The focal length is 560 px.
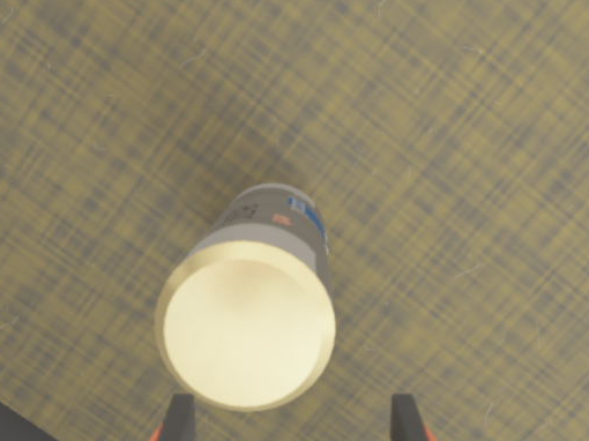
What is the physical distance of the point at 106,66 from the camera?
10.98 inches

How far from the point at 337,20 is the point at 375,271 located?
127 millimetres

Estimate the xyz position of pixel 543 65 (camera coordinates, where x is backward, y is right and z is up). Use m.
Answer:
(-0.272, 0.120, 0.075)

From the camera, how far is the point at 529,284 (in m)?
0.294

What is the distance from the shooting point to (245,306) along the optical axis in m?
0.160

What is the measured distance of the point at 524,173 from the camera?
0.283 m

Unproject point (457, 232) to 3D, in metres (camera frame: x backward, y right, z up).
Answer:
(-0.290, 0.084, -0.006)

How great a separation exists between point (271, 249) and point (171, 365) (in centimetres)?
4.6

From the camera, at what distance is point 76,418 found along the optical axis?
317 millimetres

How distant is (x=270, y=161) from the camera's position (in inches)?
11.23

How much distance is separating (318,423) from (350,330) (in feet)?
0.189

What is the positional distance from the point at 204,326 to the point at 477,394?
203 millimetres

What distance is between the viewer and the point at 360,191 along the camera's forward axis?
287 mm

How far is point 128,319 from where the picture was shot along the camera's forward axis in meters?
0.305
